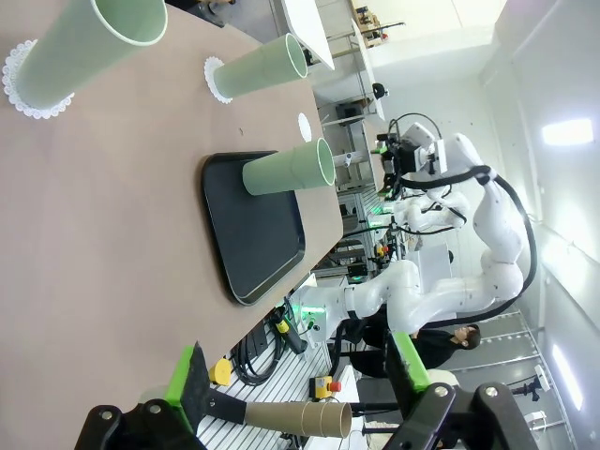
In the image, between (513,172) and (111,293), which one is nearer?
(111,293)

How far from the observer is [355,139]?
14.277ft

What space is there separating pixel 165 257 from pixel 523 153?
470.8cm

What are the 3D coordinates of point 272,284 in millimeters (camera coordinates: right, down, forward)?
(-51, 111, 649)

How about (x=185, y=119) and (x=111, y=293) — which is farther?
(x=185, y=119)

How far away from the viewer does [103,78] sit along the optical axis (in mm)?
347

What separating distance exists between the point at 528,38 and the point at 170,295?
13.746 ft

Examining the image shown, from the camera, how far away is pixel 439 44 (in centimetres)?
316.5

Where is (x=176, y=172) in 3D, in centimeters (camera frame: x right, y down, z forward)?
(-17.6, -7.9, 46.5)

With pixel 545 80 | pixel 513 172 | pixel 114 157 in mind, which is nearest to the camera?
pixel 114 157

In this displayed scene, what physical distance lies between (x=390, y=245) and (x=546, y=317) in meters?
2.84

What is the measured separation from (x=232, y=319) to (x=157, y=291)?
0.17m

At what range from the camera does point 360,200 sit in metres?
2.69

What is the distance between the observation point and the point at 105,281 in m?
0.33

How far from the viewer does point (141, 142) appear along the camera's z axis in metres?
0.40

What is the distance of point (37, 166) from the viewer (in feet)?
0.86

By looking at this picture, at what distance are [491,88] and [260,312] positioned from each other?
17.107 feet

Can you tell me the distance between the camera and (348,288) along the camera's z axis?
3.511ft

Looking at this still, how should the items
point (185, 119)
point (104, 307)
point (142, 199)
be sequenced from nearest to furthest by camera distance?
point (104, 307), point (142, 199), point (185, 119)

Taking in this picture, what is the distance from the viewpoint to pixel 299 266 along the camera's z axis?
80.3cm

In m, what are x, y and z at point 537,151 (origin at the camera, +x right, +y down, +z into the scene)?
(2.912, -0.921, 3.342)

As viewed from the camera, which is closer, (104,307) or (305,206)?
(104,307)

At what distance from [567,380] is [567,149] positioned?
2602 millimetres
